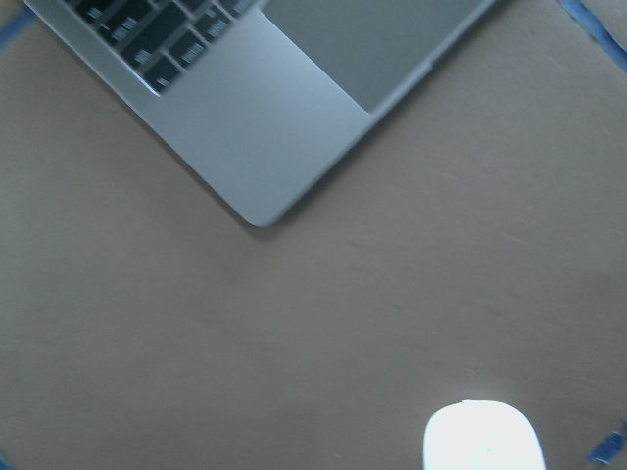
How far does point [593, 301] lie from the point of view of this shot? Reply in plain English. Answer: About 241 mm from the camera.
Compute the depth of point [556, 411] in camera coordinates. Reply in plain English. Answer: 239 mm, roughly.
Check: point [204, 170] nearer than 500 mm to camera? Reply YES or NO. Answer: YES
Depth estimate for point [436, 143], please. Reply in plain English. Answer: I'd estimate 248 mm.
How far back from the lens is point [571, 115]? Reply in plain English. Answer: I'd say 247 mm.
